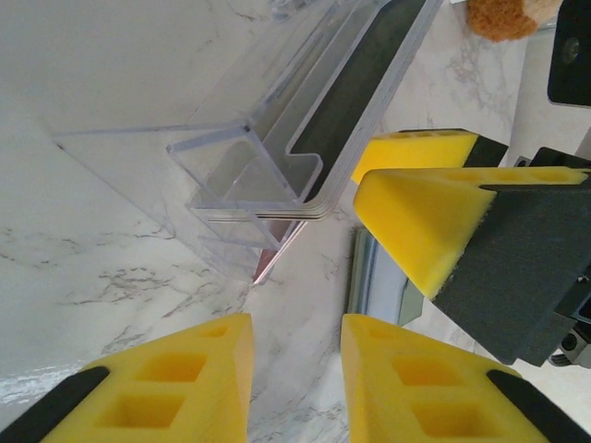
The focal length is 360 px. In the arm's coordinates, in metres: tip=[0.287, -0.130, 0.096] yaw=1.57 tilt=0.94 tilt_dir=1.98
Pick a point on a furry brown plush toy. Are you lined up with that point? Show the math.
Furry brown plush toy: at (500, 20)
Going straight down, the gripper lands at: (135, 265)
Gap right in the image ≈ 0.389 m
Gap up in the image ≈ 0.183 m
Image right, in the arm's axes = (cos(yaw), sin(yaw)) = (cos(1.57), sin(1.57)) = (0.001, 1.000)
Image up, in the arm's axes = (-sin(yaw), cos(yaw)) = (-1.000, 0.001)
Move = gap right × image right + gap up × image up = 0.389 × (0.001, 1.000) + 0.183 × (-1.000, 0.001) = (-0.183, 0.389) m
Target = tip + move = (0.287, -0.130) + (-0.183, 0.389) = (0.104, 0.259) m
Distance to move = √((-0.183)² + 0.389²) = 0.430 m
Lined up (within 0.02 m)? 0.430 ≥ 0.02, so no
